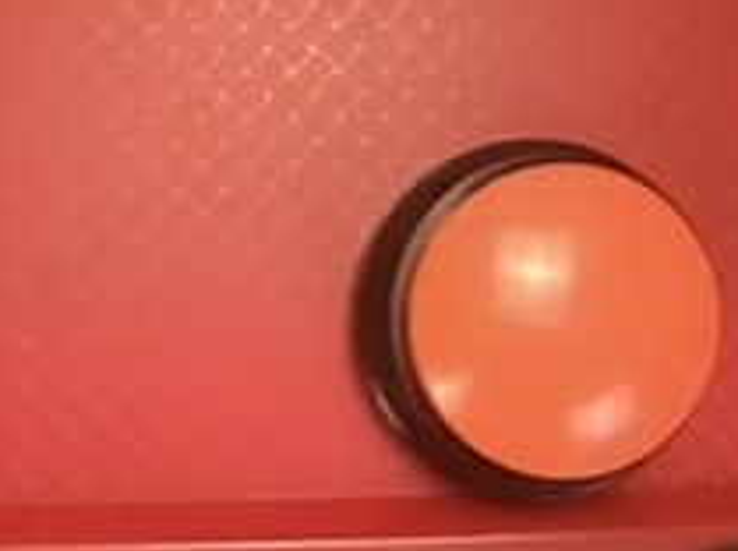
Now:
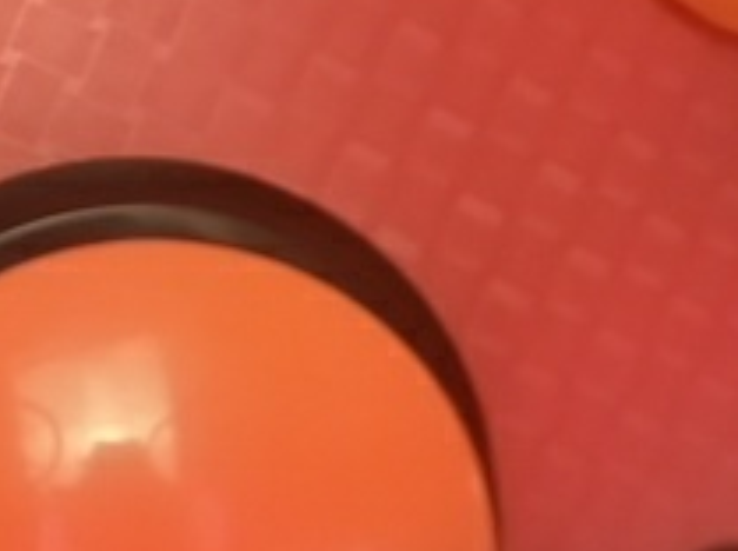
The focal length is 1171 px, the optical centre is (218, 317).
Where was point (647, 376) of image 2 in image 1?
out of view
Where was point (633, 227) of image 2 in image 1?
out of view
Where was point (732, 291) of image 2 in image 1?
out of view
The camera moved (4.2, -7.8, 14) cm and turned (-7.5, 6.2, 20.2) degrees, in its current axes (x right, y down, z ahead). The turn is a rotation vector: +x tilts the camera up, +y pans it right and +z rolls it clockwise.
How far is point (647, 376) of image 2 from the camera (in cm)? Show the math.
In image 1: out of view, so can't triangulate
Depth ≈ 14.6 cm
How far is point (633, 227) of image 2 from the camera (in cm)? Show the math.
In image 1: out of view, so can't triangulate
Depth ≈ 14.4 cm
